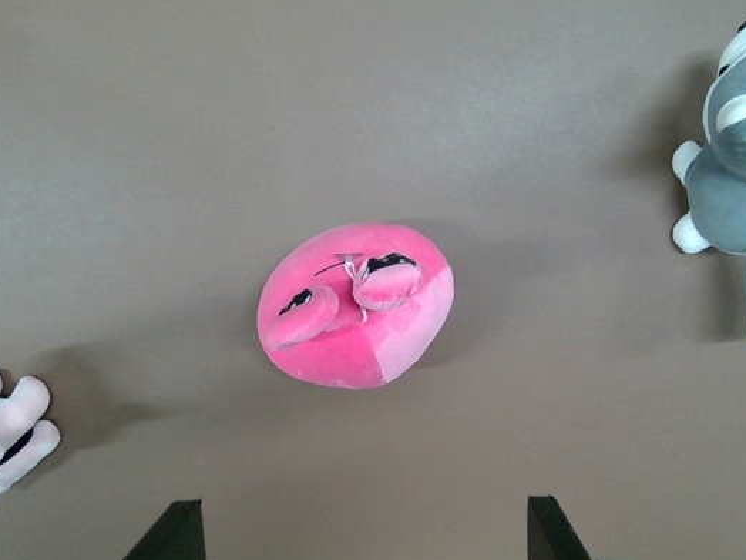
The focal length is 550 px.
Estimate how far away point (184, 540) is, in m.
0.14
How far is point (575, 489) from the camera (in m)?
0.63
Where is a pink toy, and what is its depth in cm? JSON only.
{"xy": [353, 305], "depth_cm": 44.1}
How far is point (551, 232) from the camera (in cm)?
57.3
